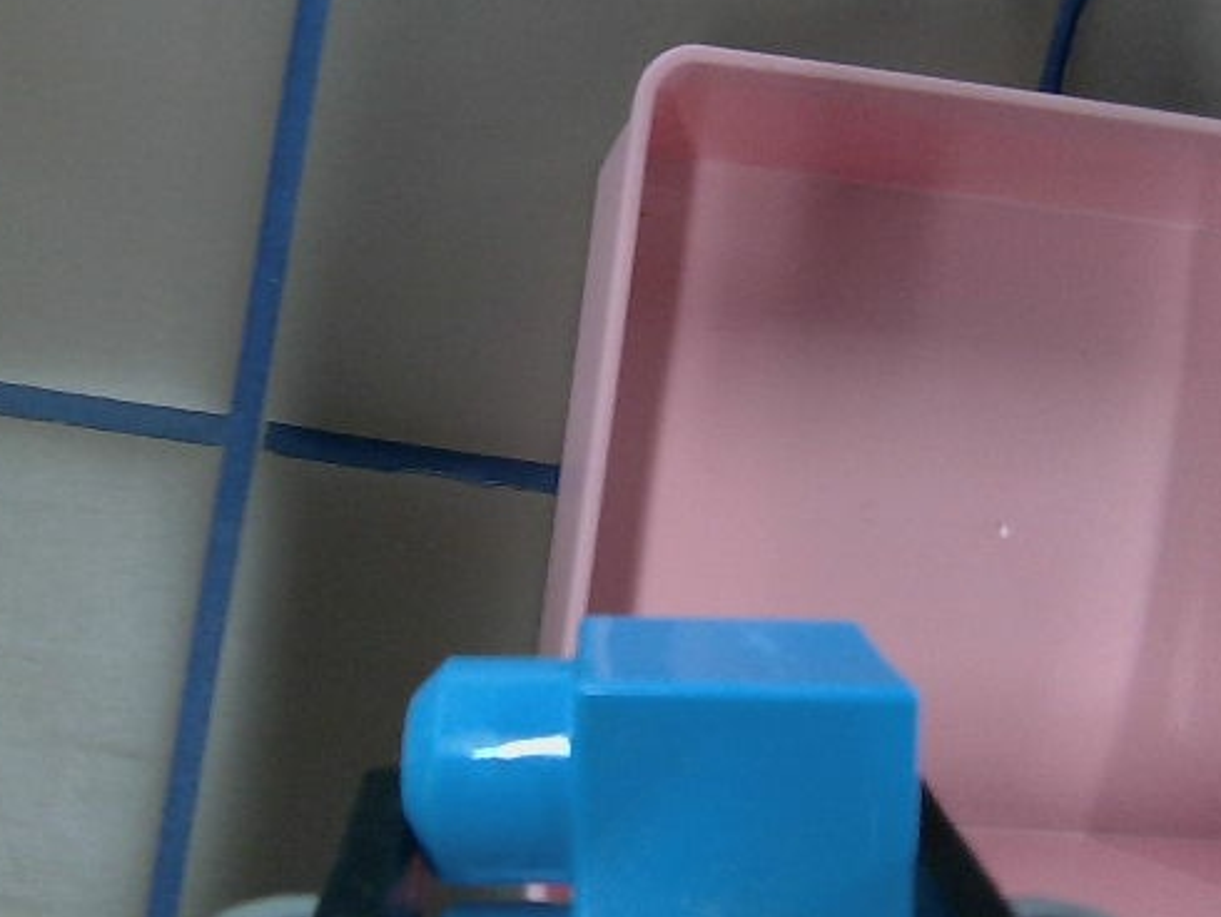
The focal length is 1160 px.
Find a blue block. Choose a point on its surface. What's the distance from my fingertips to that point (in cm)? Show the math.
Where the fingertips would meet: pixel (656, 817), depth: about 16.0 cm
Blue block: pixel (706, 773), depth: about 12.6 cm
Ahead = object depth - fingertip depth = 12.6 - 16.0 = -3.4 cm
Right of the fingertips: about 0.3 cm
Down from the fingertips: about -1.7 cm
Straight-line distance = sqrt(ahead^2 + right^2 + down^2) = sqrt((-3.4)^2 + 0.3^2 + (-1.7)^2) = 3.8 cm
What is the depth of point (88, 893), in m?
0.37
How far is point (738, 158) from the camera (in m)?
0.37
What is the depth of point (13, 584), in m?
0.36
